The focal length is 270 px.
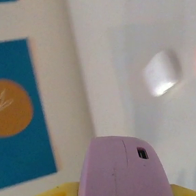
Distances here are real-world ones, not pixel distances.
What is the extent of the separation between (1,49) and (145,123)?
0.526 metres

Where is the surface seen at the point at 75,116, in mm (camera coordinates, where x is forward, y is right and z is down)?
(841, -68, 58)

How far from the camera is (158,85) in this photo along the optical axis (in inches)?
13.00

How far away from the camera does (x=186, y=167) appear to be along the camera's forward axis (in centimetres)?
34.5

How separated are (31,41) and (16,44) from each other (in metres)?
0.045

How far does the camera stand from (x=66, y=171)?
832 mm

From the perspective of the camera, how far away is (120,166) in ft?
0.258

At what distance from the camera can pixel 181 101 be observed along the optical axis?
1.056ft

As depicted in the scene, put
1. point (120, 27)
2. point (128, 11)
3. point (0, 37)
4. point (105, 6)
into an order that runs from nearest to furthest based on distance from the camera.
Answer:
point (128, 11) → point (120, 27) → point (105, 6) → point (0, 37)

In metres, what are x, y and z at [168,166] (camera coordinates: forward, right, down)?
(0.393, 0.106, 0.104)

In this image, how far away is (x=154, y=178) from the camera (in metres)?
0.075

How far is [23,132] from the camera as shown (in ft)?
2.630

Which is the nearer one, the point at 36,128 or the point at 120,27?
the point at 120,27

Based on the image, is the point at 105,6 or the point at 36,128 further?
the point at 36,128

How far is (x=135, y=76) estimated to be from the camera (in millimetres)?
438

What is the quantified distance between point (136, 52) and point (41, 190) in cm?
57.8

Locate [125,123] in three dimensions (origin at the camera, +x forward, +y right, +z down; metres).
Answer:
(0.532, 0.055, 0.051)

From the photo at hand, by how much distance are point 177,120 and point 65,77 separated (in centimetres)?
54.3

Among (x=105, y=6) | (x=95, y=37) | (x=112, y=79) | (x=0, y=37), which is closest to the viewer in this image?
(x=105, y=6)

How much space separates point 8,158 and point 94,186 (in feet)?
2.548

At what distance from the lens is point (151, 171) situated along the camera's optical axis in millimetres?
78

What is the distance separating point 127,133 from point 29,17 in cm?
48.9

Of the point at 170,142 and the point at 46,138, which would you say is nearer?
the point at 170,142
